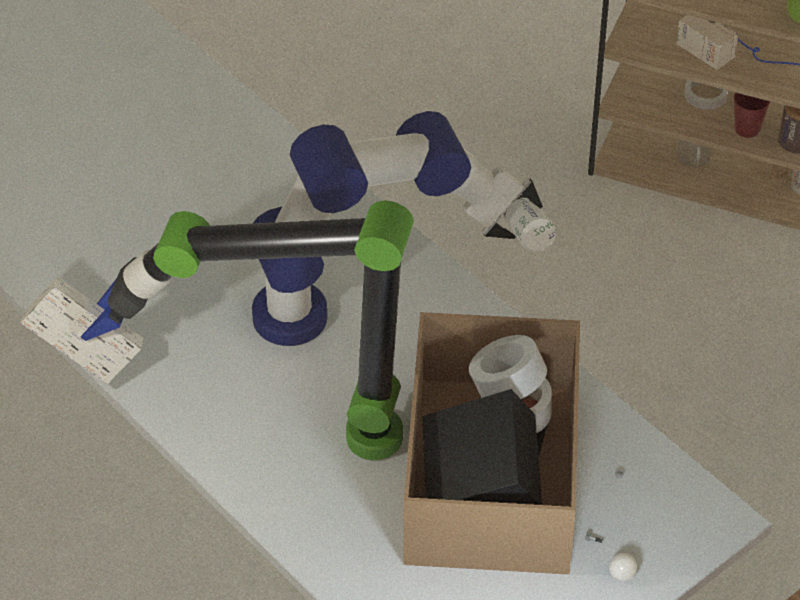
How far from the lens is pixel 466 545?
11.418ft

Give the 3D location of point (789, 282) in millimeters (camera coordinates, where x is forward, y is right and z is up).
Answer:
(5094, 882, 40)

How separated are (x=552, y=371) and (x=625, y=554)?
378 mm

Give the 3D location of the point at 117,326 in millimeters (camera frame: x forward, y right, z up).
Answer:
(3555, -447, -42)

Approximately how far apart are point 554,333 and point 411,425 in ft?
1.04

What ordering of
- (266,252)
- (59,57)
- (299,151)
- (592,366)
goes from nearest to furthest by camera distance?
(266,252), (299,151), (59,57), (592,366)

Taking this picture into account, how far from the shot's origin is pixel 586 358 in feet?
16.23

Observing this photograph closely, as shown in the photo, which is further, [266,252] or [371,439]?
[371,439]

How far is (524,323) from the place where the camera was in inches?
143.64

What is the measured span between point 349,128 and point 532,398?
1.81 metres

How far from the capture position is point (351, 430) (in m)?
3.67

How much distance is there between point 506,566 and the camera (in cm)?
351.5

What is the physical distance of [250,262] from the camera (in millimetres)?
3958

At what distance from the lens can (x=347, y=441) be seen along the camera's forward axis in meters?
3.68

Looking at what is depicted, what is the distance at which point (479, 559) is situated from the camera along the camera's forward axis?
350.6 centimetres

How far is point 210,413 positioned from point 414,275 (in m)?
0.46

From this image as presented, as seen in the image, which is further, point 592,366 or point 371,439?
point 592,366
